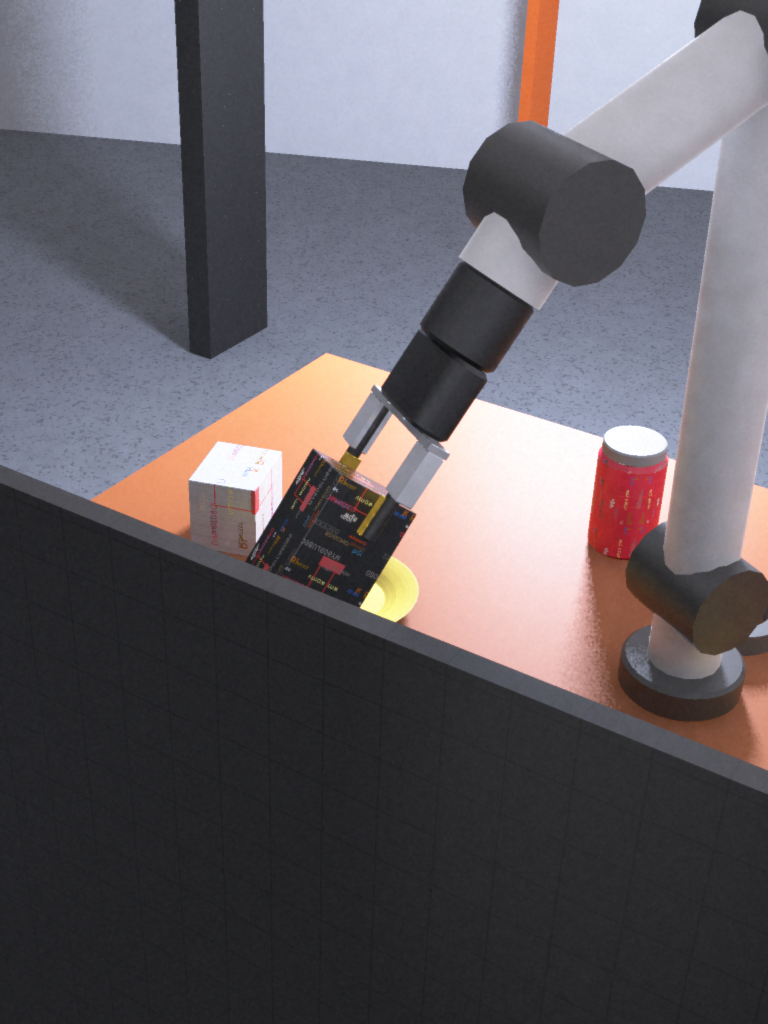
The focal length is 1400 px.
Depth to the jar located at (627, 489), please.
The distance between the lens and the jar located at (627, 489) is 153 cm.

Tell me the distance between the jar located at (627, 489) and the spot at pixel (214, 517).
Between the jar located at (627, 489) and the spot at pixel (214, 517), the distance is 45 cm.

Is the box located at (234, 496) located more distant from the camera compared to the spot at pixel (737, 514)?
yes

Along the viewing direction, how far away is the spot at pixel (353, 976)?
The distance between the camera and the spot at pixel (353, 976) comes out to 112 cm.

Depth estimate for the spot at pixel (87, 696), please.
Looking through the camera, the spot at pixel (87, 696) is about 115 cm away.

